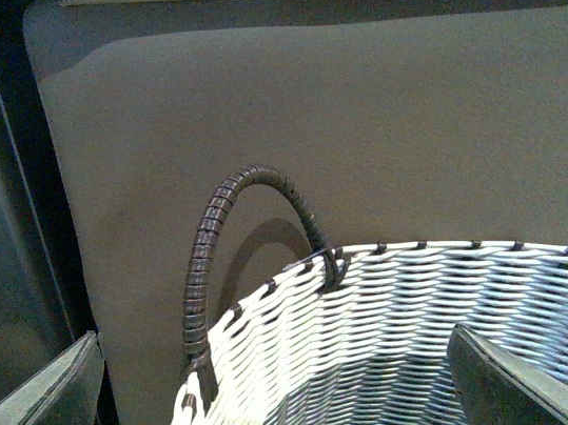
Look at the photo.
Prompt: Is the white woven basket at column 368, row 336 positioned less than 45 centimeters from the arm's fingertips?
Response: yes

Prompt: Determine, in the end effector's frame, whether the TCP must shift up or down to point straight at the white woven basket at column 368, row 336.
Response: down

